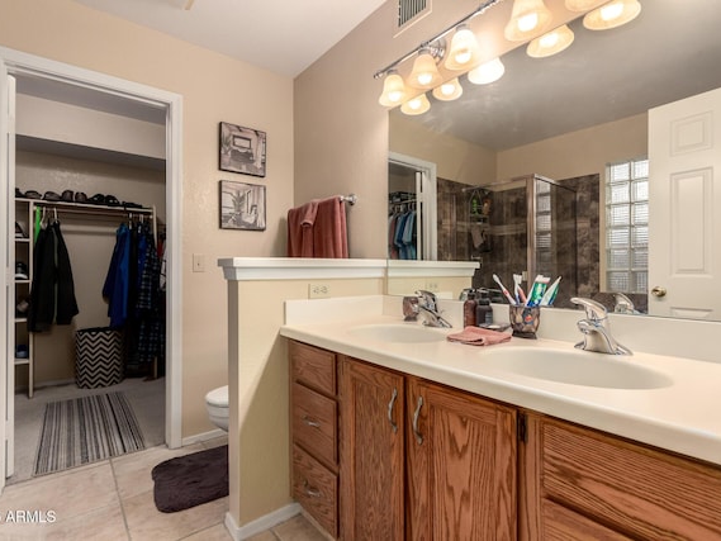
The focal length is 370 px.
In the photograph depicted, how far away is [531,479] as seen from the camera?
75 cm

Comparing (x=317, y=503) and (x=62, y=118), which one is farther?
(x=62, y=118)

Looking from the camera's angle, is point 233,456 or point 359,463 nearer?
point 359,463

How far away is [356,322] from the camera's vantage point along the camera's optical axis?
170cm

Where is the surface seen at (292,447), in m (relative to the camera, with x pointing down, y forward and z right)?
(0.77, 1.61, -0.29)

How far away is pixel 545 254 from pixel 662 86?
0.58 m

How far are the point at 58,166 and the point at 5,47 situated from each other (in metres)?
2.06

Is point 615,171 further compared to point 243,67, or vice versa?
point 243,67

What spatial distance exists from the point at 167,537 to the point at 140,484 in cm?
48

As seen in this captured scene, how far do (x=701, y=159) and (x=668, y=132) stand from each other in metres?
0.12

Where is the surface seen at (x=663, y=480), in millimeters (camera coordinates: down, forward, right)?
(335, 574, 482)

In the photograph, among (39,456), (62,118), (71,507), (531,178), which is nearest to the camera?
(531,178)

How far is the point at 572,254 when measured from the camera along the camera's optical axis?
1.24m

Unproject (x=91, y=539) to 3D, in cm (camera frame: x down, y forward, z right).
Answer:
(106, 149, -106)

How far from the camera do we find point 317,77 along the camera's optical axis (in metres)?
2.45

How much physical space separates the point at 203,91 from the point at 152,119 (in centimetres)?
128

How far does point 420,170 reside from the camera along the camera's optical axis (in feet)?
5.98

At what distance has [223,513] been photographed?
166 cm

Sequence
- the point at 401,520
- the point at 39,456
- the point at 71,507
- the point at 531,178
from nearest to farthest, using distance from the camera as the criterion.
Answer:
1. the point at 401,520
2. the point at 531,178
3. the point at 71,507
4. the point at 39,456

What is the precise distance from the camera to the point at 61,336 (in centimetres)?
361

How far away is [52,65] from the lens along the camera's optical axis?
192 cm

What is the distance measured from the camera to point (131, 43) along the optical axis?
2.14m

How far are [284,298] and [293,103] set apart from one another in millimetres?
1763
